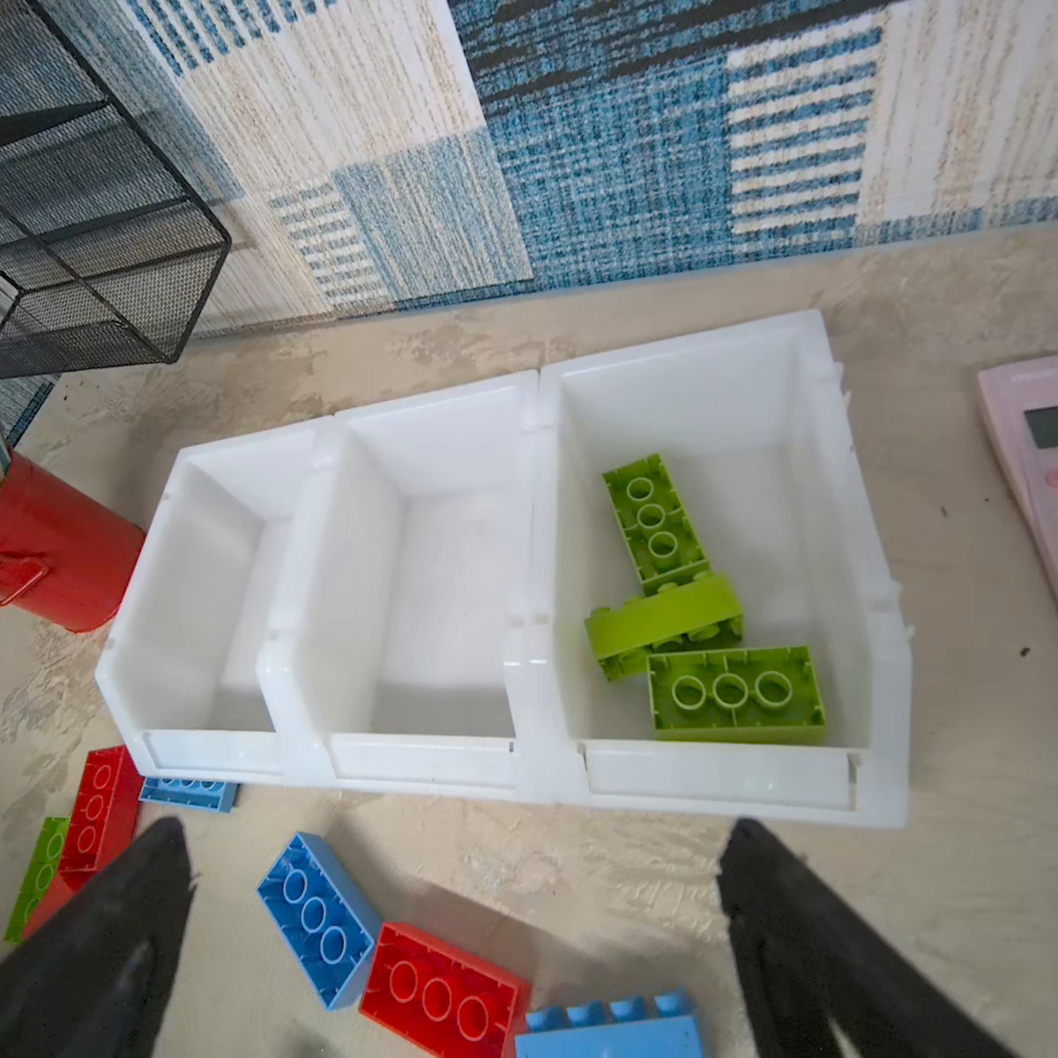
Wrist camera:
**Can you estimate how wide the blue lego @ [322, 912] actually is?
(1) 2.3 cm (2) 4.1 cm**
2

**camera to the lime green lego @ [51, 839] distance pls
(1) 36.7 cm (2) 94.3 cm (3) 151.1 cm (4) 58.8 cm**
1

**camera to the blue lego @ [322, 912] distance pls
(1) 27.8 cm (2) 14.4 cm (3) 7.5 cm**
1

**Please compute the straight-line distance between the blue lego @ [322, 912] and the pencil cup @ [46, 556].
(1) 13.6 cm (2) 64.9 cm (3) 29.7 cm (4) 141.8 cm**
3

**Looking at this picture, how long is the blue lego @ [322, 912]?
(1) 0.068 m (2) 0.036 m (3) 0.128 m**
1

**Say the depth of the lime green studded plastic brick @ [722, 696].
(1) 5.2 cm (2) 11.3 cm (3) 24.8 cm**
3

